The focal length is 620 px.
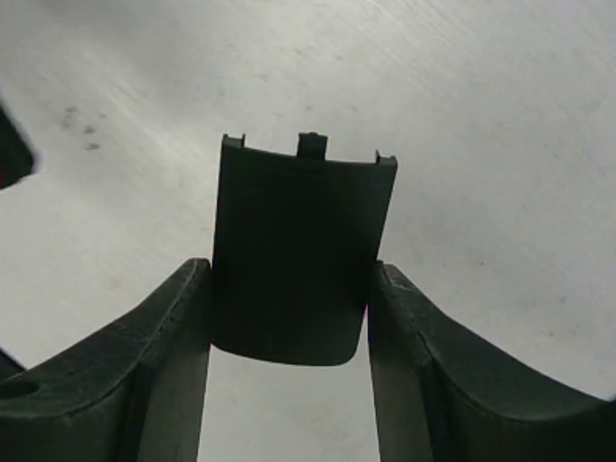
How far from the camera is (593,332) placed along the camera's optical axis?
294mm

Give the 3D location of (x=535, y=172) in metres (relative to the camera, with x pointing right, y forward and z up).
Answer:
(0.101, 0.276, 0.027)

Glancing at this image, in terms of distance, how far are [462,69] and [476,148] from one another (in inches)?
1.38

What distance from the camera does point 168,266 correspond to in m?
0.297

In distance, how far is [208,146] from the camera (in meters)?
0.280

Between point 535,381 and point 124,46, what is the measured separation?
0.799 ft

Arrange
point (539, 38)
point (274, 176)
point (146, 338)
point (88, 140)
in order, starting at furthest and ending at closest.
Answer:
point (88, 140) → point (539, 38) → point (274, 176) → point (146, 338)

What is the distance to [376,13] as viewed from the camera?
0.857 feet

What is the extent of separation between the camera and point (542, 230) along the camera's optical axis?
0.282 metres

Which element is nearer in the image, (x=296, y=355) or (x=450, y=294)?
(x=296, y=355)

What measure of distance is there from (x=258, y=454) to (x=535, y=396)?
0.273 m

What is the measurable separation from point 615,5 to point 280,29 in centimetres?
14.2

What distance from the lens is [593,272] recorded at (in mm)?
286

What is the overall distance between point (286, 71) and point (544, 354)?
180 mm

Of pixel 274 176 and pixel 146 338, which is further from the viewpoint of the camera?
pixel 274 176

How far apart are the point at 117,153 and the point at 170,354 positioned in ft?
0.691

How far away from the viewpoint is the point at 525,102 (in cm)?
26.8

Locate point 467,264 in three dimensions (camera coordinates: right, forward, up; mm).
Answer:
(74, 288, -15)

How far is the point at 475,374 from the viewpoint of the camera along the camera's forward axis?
0.081 metres

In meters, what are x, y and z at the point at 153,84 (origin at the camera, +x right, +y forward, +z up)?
(-0.070, 0.274, 0.066)

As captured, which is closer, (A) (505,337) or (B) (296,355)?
(B) (296,355)

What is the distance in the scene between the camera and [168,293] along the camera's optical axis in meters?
0.117

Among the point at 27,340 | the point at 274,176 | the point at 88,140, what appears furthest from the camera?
the point at 27,340
